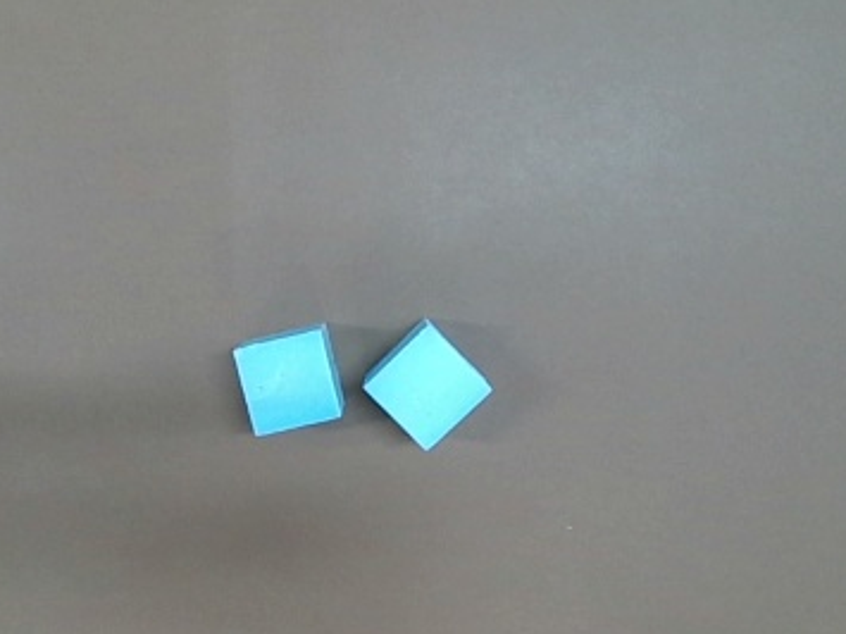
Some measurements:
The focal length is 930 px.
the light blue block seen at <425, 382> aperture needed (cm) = 6.4
